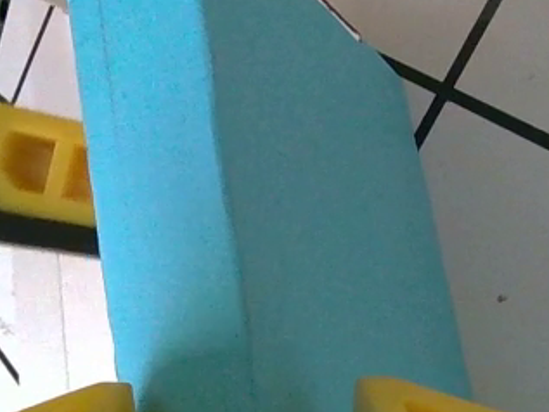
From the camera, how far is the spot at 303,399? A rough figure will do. about 9 centimeters
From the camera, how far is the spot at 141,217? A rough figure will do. about 9 centimeters
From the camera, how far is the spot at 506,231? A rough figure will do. about 19 centimeters
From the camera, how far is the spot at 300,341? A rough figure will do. about 10 centimeters
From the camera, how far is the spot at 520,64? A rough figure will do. about 19 centimeters
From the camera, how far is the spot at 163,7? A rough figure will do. about 9 centimeters
